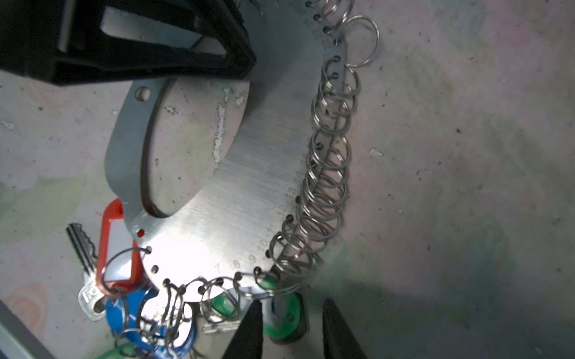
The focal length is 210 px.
Prompt: What's the distance to the silver key at (x=84, y=258) from the camera position? I need it in cm. Digits only.
Response: 11.9

Prompt: Estimate, in the real 3D scene, the distance from the green tag at (x=283, y=315) to the blue tag at (x=151, y=318). I need it in cm. Digits only.
Response: 6.7

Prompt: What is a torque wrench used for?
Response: It is used to tighten a bolt or nut to a specific torque.

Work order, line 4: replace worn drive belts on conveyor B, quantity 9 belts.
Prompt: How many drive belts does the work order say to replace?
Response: 9 belts

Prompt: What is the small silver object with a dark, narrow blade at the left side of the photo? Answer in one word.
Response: Key

Prompt: is the green tag at (x=283, y=315) further away than 20 centimeters from cam
Write 1 for yes and 0 for no.
Response: 0

Prompt: How far back from the lens is the blue tag at (x=151, y=318)? I need it in cm. Digits only.
Response: 10.8

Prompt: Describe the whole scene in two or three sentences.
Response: A curved metal plate with a cut-out opening lies on a pale, stained surface, with many wire rings threaded through holes along its edge. Colourful red, blue and green tags and a silver key are gathered near its lower end. Black gripper parts reach in from the top left and the bottom of the view.

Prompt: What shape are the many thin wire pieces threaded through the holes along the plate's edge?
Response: Round rings

